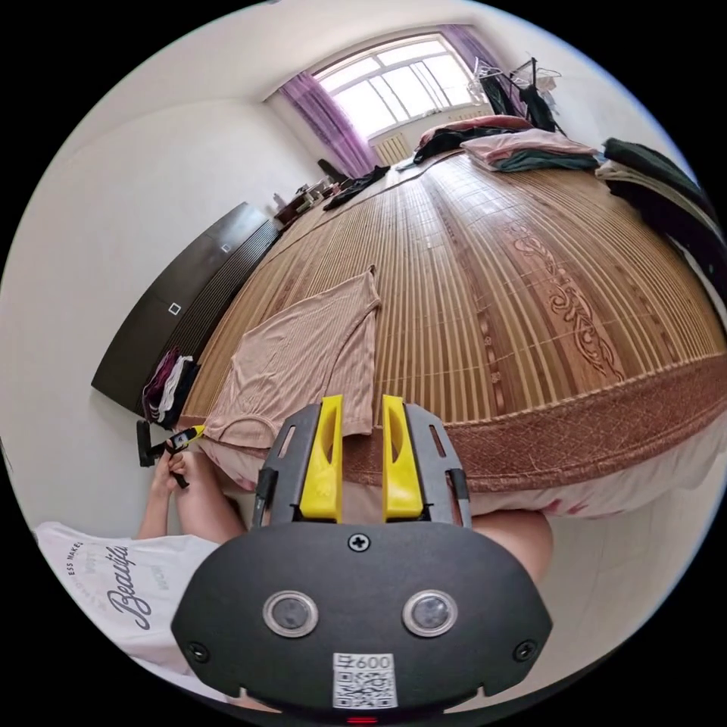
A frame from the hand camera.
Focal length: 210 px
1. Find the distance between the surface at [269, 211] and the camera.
That's 2.012 m.
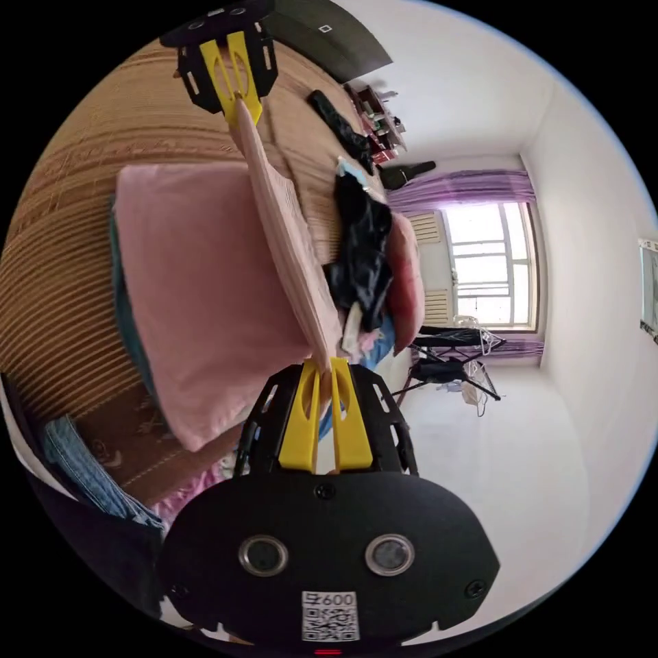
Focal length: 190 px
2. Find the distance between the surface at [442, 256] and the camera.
That's 3.011 m.
